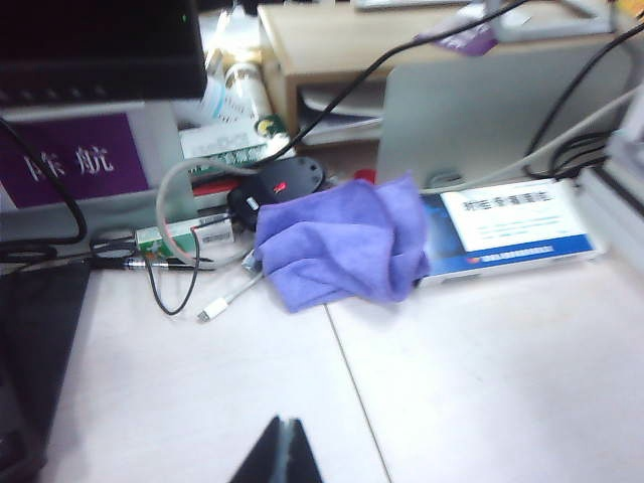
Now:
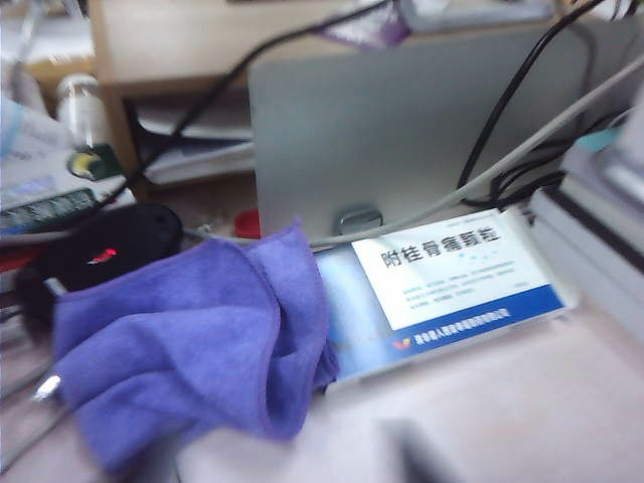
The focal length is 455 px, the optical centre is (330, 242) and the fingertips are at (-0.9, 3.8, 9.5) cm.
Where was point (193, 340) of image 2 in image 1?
[341, 240]
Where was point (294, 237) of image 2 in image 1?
[406, 183]
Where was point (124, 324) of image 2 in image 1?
[300, 226]
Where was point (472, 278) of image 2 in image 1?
[527, 224]
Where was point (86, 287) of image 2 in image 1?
[273, 203]
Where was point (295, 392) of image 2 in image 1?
[404, 276]
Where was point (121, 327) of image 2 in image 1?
[298, 228]
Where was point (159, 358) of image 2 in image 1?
[319, 249]
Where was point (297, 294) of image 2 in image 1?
[406, 219]
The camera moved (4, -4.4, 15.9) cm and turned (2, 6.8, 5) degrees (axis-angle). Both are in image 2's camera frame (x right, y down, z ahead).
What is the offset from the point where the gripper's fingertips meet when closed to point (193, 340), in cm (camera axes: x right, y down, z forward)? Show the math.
Same point in image 1: (341, 240)
Lens distortion: small
Corrected for the turn = (341, 240) rotated by (-2, -6.8, -5) degrees = (287, 257)
Shift in x = 287 - 193 = 94 px
Pixels from centre = 287 - 330 = -43 px
Depth = (focal length * move right - pixels from centre * move ahead) / shift = (455 * 4 - (-43) * 15.9) / 94 = (1820 - (-683.7)) / 94 = 2503.7 / 94 = 26.6 cm
Right of the camera = (x - centre x) * depth / focal length = (193 - 330) * 26.6 / 455 = -8.0 cm
Down from the camera = (y - centre y) * depth / focal length = (340 - 242) * 26.6 / 455 = 5.7 cm
Offset = (right, down, depth) - fingertips = (-8.0, 5.7, 26.6) - (-0.9, 3.8, 9.5) = (-7.1, 1.9, 17.1) cm
If I closed now, would that point be between the fingertips? no
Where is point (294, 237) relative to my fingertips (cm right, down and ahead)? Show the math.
Same point in image 1: (406, 183)
Lens distortion: small
Corrected for the turn = (406, 183) rotated by (-2, -6.8, -5) degrees = (347, 196)
Shift in x = 347 - 294 = 53 px
Pixels from centre = 347 - 330 = 17 px
Depth = (focal length * move right - pixels from centre * move ahead) / shift = (455 * 4 - 17 * 15.9) / 53 = (1820 - 270.3) / 53 = 1549.7 / 53 = 29.2 cm
Right of the camera = (x - centre x) * depth / focal length = (294 - 330) * 29.2 / 455 = -2.3 cm
Down from the camera = (y - centre y) * depth / focal length = (237 - 242) * 29.2 / 455 = -0.3 cm
Offset = (right, down, depth) - fingertips = (-2.3, -0.3, 29.2) - (-0.9, 3.8, 9.5) = (-1.4, -4.1, 19.7) cm
If I closed now, would that point be between the fingertips? no
